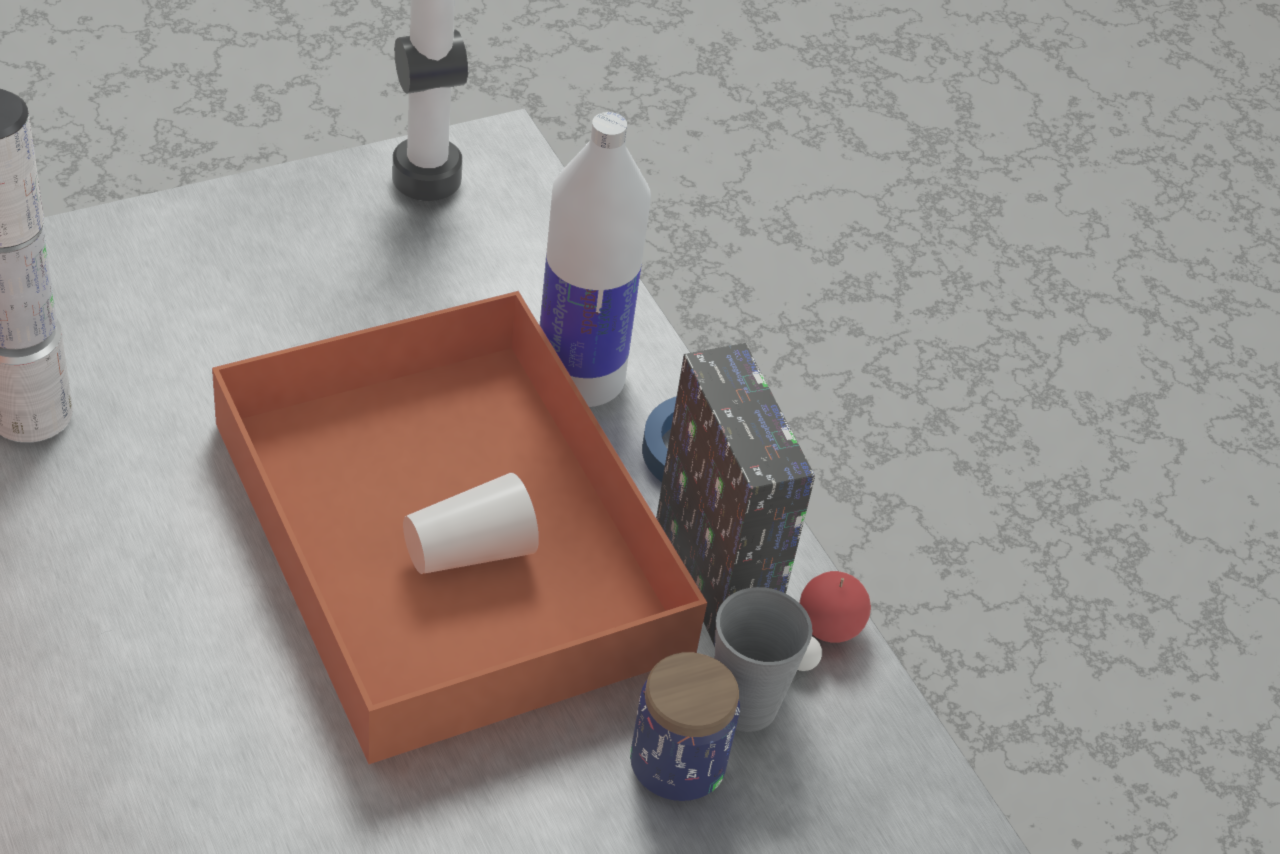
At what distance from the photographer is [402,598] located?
5.909 feet

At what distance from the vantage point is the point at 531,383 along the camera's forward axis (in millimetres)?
1991

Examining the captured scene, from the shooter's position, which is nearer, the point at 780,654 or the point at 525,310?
the point at 780,654

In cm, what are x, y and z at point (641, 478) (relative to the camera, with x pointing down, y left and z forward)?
(4.8, -0.1, 192.7)

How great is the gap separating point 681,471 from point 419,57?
0.527 m

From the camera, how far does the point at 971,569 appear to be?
9.160 feet

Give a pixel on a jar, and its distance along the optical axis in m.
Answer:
(685, 726), 1.618 m

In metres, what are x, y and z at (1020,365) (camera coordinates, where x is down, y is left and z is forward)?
(-0.091, -0.563, 3.069)

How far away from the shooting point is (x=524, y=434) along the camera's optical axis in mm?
1946

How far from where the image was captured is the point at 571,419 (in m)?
1.916

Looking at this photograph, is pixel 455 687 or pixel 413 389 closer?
pixel 455 687

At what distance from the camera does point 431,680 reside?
5.728 feet

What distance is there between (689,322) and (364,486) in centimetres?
123.8

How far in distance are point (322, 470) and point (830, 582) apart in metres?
0.474

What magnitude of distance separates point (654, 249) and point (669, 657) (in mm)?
1567

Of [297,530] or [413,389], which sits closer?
[297,530]

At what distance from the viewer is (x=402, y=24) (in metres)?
3.472

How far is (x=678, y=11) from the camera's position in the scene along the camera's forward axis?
357.6 cm
